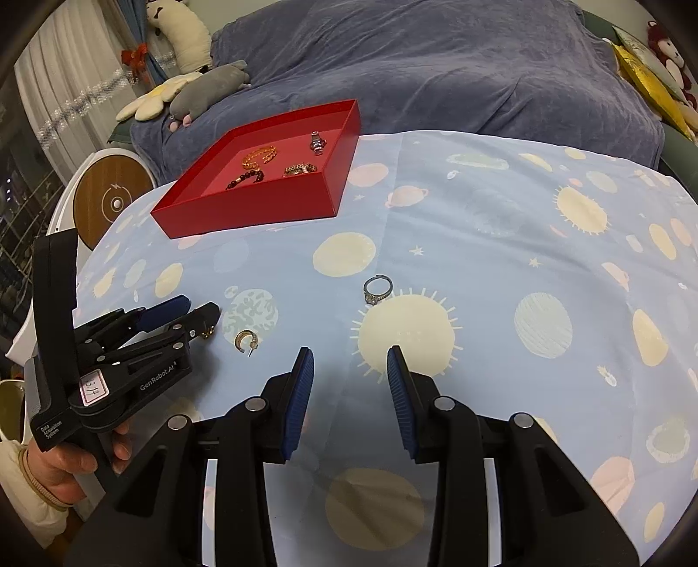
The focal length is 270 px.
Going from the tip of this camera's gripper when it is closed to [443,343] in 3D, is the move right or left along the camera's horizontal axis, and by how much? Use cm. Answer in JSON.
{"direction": "right", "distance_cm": 5.6}

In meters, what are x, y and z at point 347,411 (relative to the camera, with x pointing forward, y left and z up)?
(0.141, 0.001, -0.073)

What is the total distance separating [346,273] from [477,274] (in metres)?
0.097

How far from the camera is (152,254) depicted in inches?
11.63

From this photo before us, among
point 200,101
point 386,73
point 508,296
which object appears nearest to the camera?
point 508,296

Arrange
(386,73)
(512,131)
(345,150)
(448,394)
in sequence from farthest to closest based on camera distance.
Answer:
(386,73) → (512,131) → (345,150) → (448,394)

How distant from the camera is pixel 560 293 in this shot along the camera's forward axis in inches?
5.85

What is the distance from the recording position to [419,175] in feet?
0.837

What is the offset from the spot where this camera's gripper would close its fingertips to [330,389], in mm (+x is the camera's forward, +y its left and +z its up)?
(22, 13, -27)

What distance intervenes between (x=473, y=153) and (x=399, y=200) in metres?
0.123

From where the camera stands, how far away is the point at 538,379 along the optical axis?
0.123 meters

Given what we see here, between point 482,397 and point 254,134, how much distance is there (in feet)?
1.623

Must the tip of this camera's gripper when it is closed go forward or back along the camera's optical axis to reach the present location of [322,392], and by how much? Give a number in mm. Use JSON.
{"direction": "forward", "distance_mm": 22}

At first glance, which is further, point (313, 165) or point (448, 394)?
point (313, 165)

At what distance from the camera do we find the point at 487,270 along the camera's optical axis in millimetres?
175

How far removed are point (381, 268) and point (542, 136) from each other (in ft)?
2.532

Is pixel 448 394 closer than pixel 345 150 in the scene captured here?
Yes

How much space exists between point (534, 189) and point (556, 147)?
0.518 ft

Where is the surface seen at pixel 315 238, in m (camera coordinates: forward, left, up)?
(0.233, 0.030, 0.040)

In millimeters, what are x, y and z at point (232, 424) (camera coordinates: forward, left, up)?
(67, 35, -42)

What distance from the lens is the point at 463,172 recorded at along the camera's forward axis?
0.241 m

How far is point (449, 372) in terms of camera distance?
0.465ft

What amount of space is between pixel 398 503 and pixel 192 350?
18.5 centimetres

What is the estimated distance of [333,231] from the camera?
23.4 cm

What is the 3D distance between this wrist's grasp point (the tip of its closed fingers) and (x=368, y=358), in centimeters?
3.3

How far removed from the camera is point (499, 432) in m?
0.067

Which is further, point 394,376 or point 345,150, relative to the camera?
point 345,150
